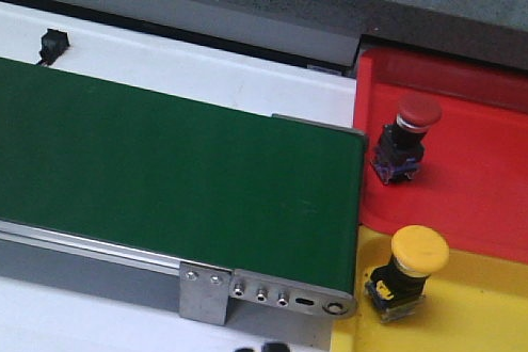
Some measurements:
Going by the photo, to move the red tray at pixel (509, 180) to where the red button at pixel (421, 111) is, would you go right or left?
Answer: left
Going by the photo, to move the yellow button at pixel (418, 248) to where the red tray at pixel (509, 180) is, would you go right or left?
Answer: right
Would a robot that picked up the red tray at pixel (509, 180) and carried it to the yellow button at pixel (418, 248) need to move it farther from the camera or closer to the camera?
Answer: closer
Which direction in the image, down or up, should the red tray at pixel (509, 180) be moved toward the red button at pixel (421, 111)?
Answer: up
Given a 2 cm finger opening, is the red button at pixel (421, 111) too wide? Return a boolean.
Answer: true
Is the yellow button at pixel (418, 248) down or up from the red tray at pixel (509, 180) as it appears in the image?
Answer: down
